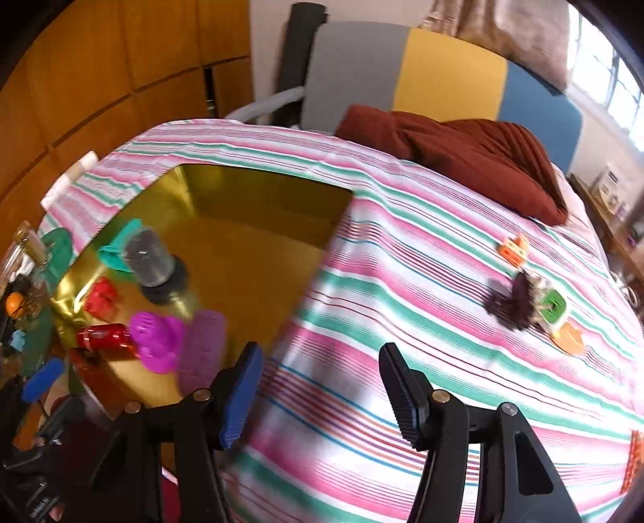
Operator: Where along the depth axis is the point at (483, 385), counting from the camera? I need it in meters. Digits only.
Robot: 0.176
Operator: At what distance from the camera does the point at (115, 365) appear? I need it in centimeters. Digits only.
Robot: 17.3
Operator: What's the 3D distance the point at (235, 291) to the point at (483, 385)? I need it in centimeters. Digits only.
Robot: 25.2
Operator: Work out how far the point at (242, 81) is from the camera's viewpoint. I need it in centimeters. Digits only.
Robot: 98.3
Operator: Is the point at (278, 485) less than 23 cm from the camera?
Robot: Yes.
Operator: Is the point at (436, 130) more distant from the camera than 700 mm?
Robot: No.
